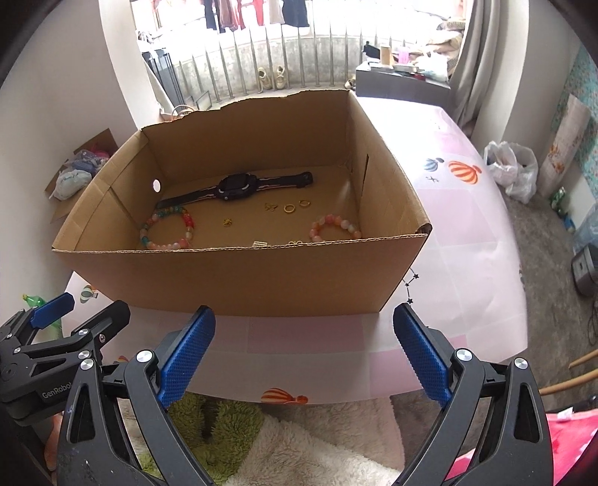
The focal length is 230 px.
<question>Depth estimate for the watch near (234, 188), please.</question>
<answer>26.8 cm</answer>
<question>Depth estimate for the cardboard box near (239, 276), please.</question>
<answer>12.2 cm</answer>
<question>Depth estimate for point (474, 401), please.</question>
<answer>4.2 cm</answer>
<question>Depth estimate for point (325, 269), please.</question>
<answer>11.5 cm</answer>
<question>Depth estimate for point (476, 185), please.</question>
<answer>26.8 cm</answer>
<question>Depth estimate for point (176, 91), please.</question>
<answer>114.4 cm</answer>
